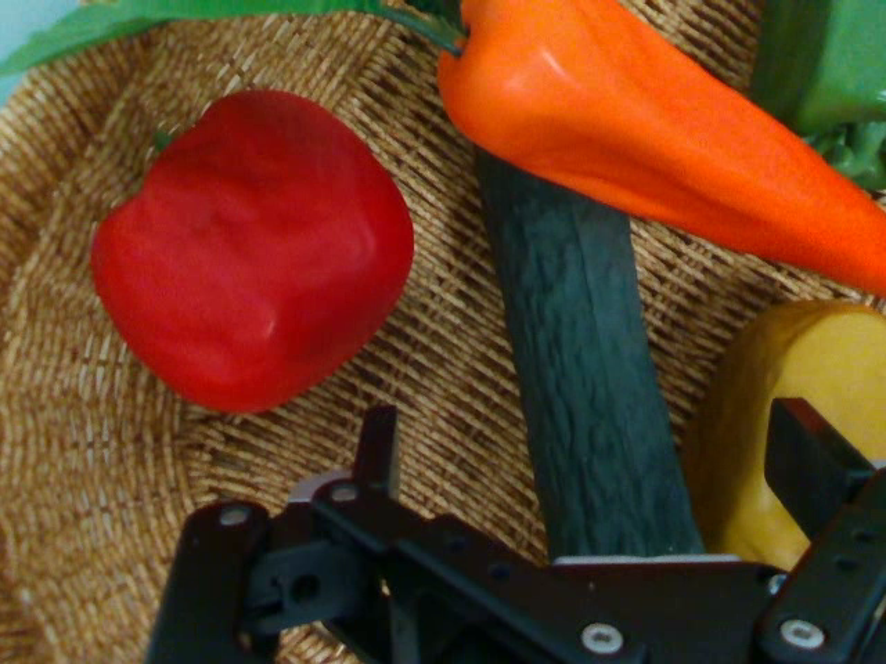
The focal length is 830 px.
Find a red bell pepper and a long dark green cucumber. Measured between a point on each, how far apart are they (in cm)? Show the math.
Red bell pepper: at (249, 248), depth ≈ 19.0 cm
Long dark green cucumber: at (582, 401), depth ≈ 20.3 cm
Offset across the image ≈ 8.5 cm
Depth offset = 20.3 − 19.0 = 1.3 cm
Distance = √(offset across the image² + depth offset²) = √(8.5² + 1.3²) = 8.6 cm
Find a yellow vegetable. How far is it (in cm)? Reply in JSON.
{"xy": [734, 429], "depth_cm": 22.1}
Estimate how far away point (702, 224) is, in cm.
22.7
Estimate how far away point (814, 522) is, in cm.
16.3
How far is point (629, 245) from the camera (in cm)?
22.2
